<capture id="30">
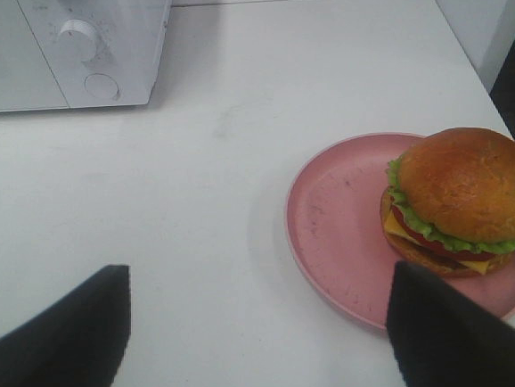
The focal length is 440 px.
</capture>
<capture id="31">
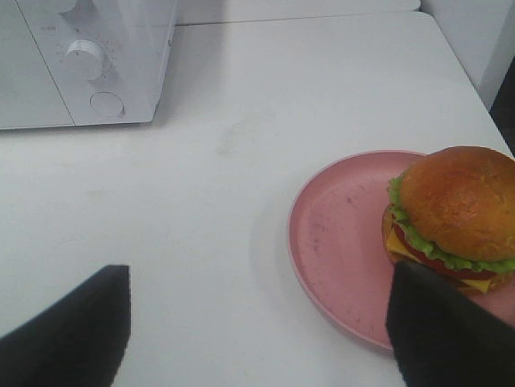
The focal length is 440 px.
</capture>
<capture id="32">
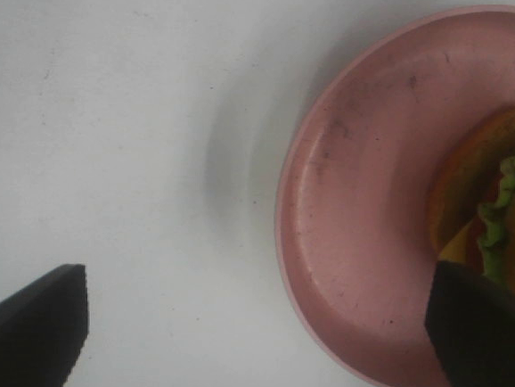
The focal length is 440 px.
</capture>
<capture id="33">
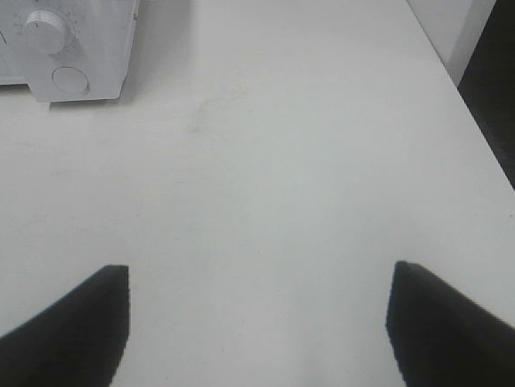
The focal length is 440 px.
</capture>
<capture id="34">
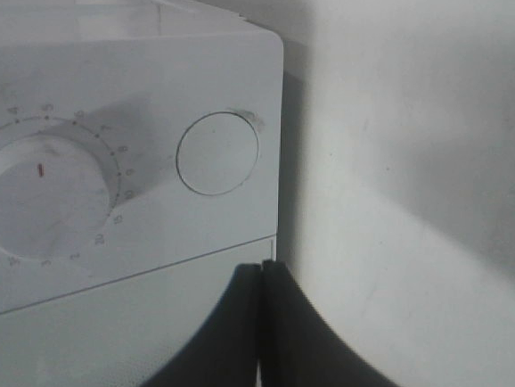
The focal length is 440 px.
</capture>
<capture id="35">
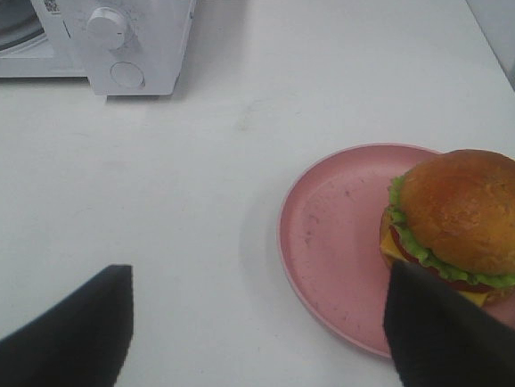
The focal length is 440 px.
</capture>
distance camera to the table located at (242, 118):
52 cm
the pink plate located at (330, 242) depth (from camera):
40 cm
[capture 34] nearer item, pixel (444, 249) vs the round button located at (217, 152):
pixel (444, 249)
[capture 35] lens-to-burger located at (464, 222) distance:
30 cm
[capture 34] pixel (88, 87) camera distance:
15 cm
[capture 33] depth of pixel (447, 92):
54 cm
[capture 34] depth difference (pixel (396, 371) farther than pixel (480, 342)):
4 cm
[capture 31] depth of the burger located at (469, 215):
31 cm
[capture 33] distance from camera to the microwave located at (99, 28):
44 cm
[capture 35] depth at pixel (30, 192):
46 cm
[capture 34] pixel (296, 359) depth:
7 cm
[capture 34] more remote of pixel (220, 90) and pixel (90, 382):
pixel (90, 382)
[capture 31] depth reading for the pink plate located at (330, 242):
42 cm
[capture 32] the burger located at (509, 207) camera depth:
19 cm
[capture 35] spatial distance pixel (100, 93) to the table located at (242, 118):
17 cm
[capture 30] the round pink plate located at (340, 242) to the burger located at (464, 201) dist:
13 cm
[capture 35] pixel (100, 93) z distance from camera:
52 cm
